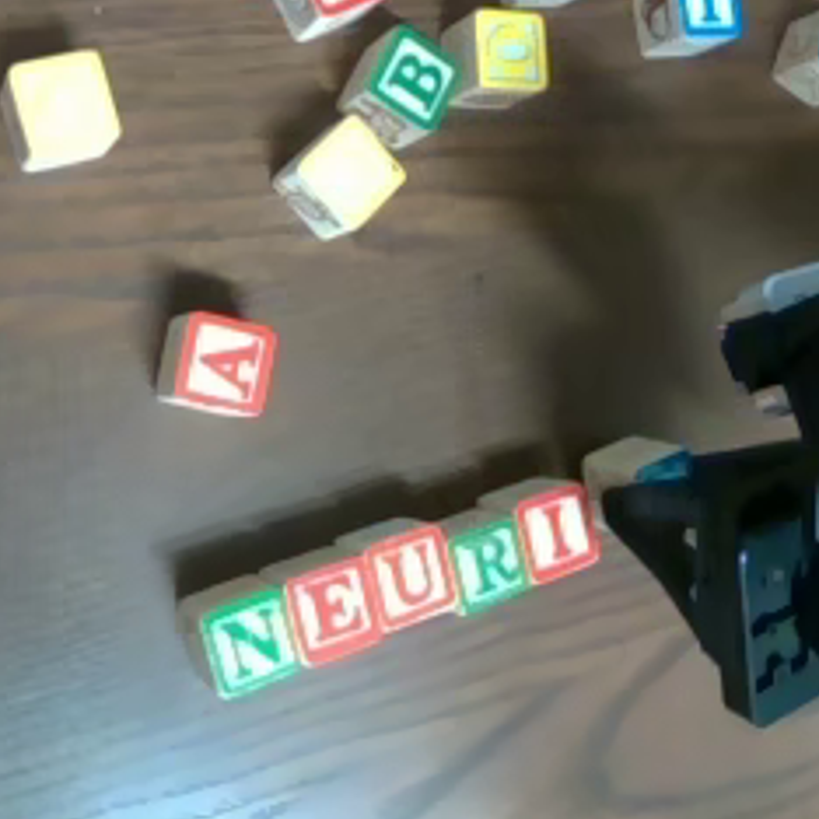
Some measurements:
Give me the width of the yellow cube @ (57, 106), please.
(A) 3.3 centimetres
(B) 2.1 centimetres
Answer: A
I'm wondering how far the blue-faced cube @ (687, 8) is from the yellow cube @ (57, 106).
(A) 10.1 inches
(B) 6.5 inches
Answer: A
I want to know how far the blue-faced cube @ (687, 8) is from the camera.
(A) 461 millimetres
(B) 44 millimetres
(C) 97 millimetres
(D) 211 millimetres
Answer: A
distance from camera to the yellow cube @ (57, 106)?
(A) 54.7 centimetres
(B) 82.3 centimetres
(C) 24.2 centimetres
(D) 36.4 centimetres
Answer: D
